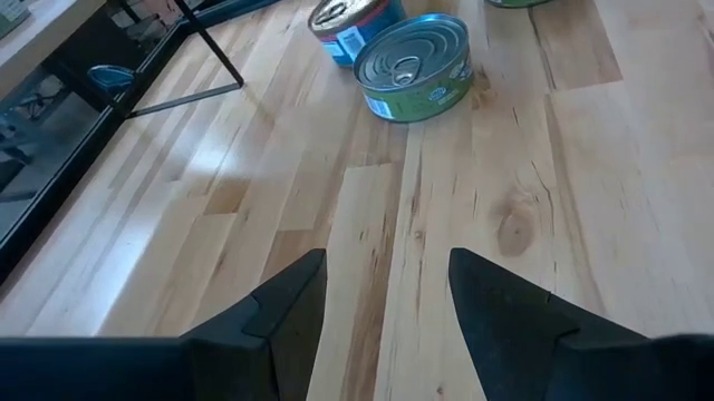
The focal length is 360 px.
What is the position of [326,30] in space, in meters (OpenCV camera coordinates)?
(-0.028, -0.147, 0.305)

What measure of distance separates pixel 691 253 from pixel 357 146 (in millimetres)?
196

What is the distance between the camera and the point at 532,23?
275mm

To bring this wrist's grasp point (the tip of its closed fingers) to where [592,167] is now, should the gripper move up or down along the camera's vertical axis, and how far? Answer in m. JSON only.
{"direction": "up", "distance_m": 0.038}

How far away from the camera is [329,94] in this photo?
0.33 meters

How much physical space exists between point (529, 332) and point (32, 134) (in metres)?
3.74

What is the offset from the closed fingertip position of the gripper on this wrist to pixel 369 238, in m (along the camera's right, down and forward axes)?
(-0.004, 0.002, 0.108)

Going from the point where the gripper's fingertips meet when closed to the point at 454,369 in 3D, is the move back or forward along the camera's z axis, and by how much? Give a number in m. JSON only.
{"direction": "forward", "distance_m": 0.050}

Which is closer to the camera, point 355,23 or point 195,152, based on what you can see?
point 355,23

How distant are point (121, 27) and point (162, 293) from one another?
3.88m

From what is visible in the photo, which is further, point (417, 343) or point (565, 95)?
point (565, 95)

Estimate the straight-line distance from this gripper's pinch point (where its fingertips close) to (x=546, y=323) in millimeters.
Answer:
52

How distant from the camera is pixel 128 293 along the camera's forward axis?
0.901 ft

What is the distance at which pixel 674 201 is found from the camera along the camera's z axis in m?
0.16

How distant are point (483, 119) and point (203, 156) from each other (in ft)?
0.85

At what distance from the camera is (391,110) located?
0.841ft

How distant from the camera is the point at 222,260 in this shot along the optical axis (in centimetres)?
25.7

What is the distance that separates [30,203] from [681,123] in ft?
1.89

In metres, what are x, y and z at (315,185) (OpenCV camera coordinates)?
(-0.032, -0.013, 0.264)

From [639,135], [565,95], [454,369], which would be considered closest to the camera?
[454,369]

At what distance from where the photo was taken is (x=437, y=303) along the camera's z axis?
17.9 centimetres

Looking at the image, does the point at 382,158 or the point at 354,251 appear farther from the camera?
the point at 382,158

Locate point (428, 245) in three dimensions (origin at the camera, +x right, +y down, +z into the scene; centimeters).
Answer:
(3.8, 2.3, 20.0)

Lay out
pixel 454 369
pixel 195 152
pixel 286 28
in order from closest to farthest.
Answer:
pixel 454 369
pixel 195 152
pixel 286 28

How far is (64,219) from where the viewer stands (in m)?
0.39

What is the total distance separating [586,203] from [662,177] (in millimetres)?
35

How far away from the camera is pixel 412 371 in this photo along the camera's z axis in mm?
166
